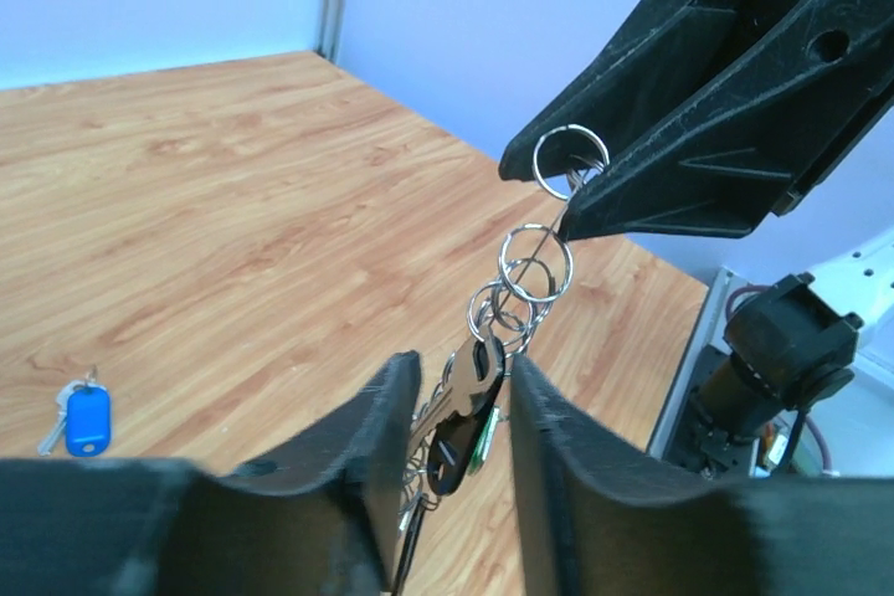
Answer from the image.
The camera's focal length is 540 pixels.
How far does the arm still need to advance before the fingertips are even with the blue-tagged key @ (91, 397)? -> 8.1 cm
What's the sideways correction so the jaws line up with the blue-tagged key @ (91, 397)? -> 23.2 cm to the left
